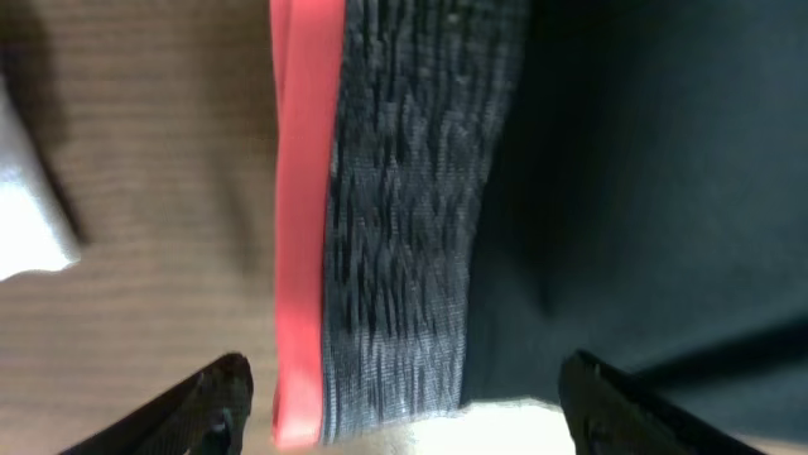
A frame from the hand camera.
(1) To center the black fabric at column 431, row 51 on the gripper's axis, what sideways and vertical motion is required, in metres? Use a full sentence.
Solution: The sideways and vertical offset from the gripper's axis to the black fabric at column 431, row 51 is 0.006 m to the right and 0.067 m up.
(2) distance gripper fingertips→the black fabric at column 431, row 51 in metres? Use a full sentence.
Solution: Distance from the claw tips to the black fabric at column 431, row 51 is estimated at 0.073 m.
